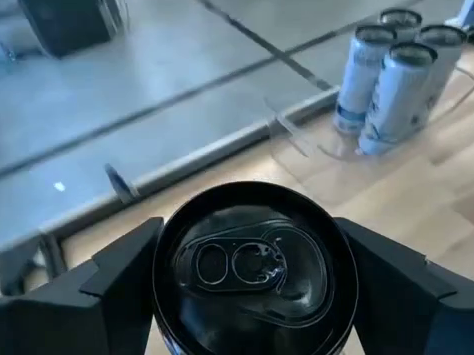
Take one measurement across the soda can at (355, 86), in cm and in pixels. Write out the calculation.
Actual size ≈ 15.8 cm
Endpoints: (339, 130), (378, 25)
Apparent size = √((378 - 339)² + (130 - 25)²) = 112 px
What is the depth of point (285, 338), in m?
0.080
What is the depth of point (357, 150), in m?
0.502
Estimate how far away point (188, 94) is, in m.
2.150
